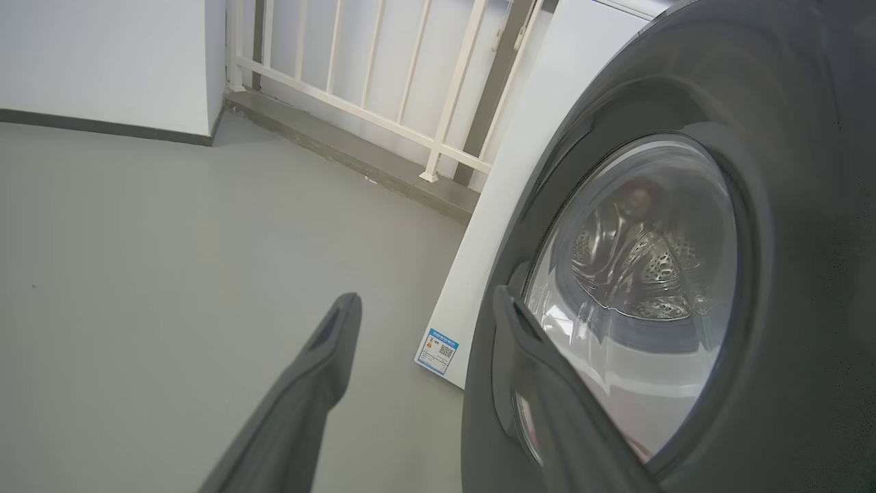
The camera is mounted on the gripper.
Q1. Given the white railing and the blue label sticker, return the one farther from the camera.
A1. The white railing

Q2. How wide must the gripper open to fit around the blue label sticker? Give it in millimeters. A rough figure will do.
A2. Approximately 66 millimetres

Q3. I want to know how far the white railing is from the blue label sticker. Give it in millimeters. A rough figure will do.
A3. Approximately 811 millimetres

